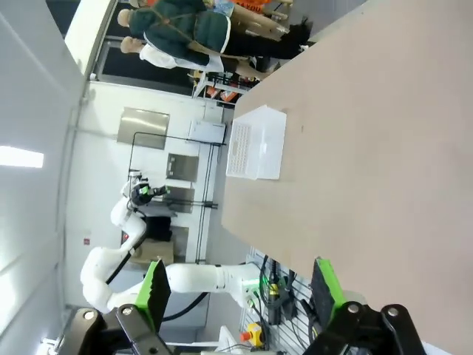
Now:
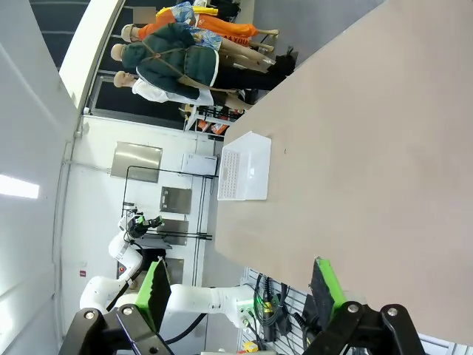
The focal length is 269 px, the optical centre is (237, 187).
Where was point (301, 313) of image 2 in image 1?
[308, 300]
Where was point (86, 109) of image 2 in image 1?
[93, 75]
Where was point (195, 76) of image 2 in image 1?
[205, 42]
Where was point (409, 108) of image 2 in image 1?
[449, 101]
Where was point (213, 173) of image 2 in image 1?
[220, 141]
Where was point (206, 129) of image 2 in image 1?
[215, 95]
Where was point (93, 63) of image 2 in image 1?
[100, 29]
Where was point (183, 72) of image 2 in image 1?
[193, 38]
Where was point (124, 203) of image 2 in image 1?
[130, 170]
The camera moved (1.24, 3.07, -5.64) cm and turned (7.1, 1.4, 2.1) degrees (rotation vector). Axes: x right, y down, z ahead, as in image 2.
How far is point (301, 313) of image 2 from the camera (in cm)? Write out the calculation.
Match in image 1: (308, 300)
Lens distortion: too large to triangulate
Estimated depth ≈ 78.8 cm
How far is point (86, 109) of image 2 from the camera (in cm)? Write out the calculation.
Match in image 1: (93, 75)
Lens distortion: too large to triangulate
Estimated depth ≈ 376.1 cm
